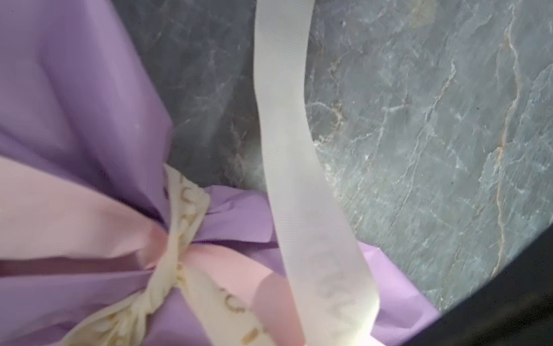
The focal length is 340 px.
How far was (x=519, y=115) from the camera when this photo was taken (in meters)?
0.224

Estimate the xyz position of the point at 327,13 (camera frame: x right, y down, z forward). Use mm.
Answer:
(24, -67, 165)

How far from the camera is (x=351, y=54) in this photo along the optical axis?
0.171 meters

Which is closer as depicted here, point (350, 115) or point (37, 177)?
point (37, 177)

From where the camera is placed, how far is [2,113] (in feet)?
0.291

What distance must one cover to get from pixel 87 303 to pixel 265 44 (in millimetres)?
114

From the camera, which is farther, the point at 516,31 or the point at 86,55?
the point at 516,31

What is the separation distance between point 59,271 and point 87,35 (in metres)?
0.052

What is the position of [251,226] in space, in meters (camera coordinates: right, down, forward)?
(-0.008, 0.017, 0.111)

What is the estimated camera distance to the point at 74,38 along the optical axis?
3.31 inches

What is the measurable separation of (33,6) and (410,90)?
16.3 cm

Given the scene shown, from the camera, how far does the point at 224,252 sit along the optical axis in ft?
0.337

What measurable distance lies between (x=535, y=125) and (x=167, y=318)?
26.0cm

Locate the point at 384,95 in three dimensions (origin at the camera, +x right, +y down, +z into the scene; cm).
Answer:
(5.7, -3.7, 18.1)

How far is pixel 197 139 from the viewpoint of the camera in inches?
5.80

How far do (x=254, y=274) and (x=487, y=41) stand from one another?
0.642 ft

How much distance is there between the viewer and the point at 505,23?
0.210m

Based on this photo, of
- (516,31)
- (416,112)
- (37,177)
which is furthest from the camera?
(516,31)

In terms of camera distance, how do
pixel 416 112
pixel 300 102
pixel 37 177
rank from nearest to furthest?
pixel 37 177 → pixel 300 102 → pixel 416 112

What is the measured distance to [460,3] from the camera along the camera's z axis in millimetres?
195

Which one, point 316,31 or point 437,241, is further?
point 437,241

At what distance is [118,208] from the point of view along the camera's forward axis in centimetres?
8.8

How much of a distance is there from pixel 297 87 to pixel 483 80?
12.5 cm
